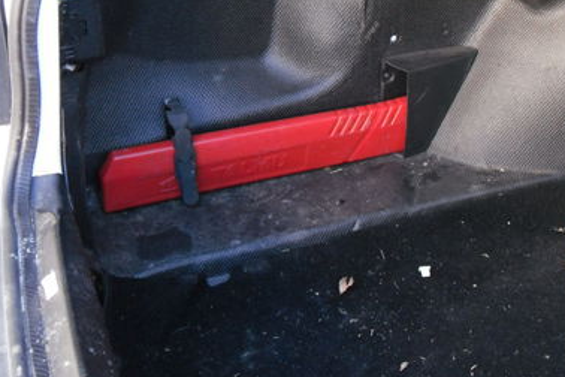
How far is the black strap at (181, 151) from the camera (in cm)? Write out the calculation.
Opposite edges: (174, 97), (192, 205)
Actual size: about 14.2 cm
Apparent size = sqrt((192 - 174)^2 + (205 - 97)^2) = 109 px
Focal length: about 970 px
Depth = focal length * actual size / apparent size = 970 * 14.2 / 109 = 126.4 cm
